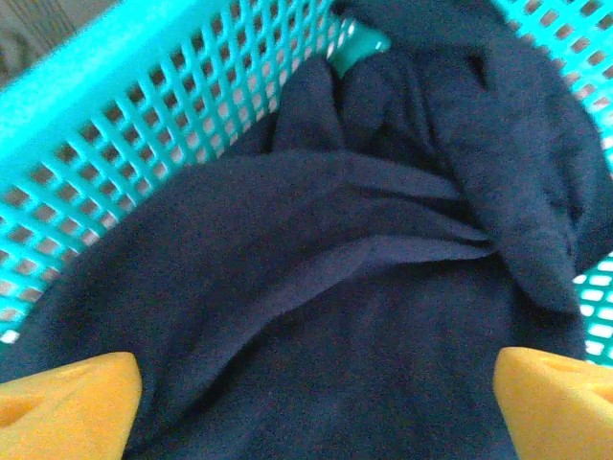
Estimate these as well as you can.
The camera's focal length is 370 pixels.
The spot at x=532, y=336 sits fifteen centimetres from the camera.
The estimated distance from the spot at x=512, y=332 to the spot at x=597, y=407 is ten centimetres.
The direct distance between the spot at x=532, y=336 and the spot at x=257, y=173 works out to thirteen centimetres.
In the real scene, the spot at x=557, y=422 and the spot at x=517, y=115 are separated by sixteen centimetres, point to point.
